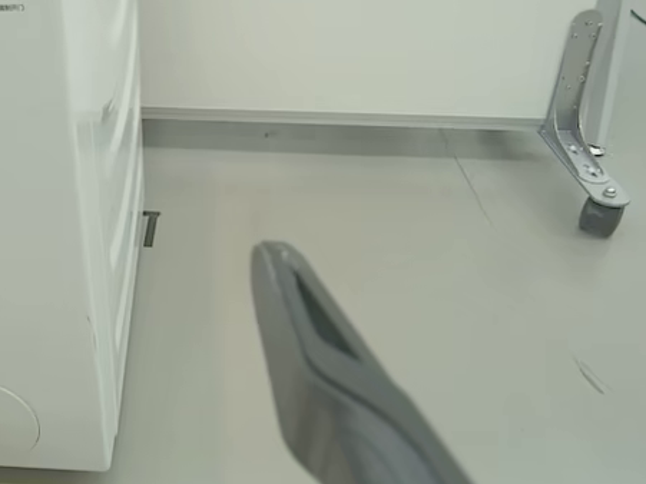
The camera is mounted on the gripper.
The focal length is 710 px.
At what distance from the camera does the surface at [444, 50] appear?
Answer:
993 millimeters.
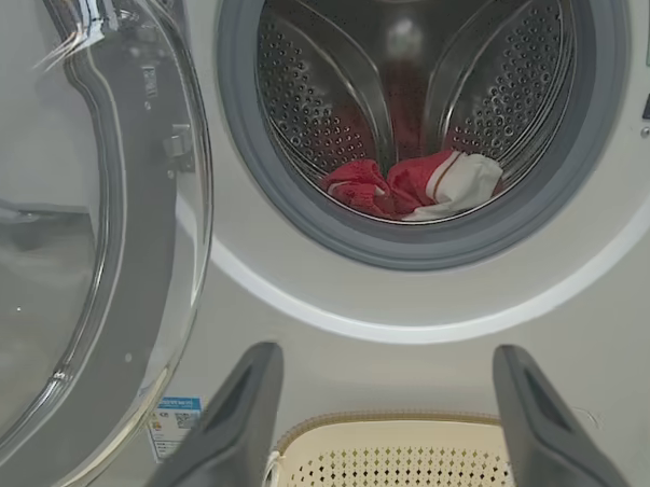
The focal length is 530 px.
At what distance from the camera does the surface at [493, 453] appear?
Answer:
517 millimeters.
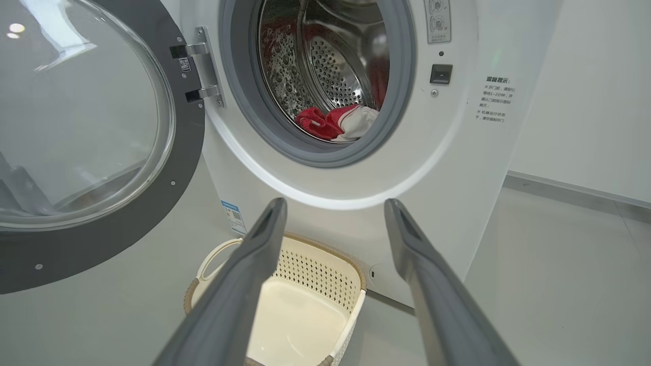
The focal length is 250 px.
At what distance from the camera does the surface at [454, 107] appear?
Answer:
278 millimeters.
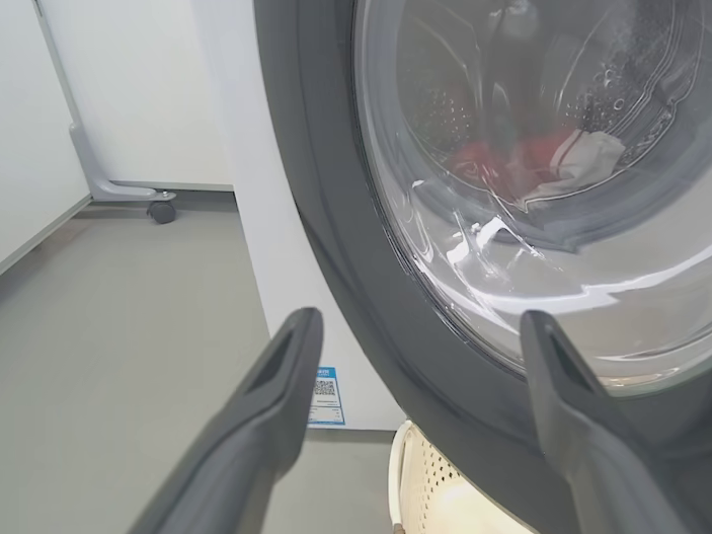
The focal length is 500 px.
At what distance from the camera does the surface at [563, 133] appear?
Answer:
456 millimeters.
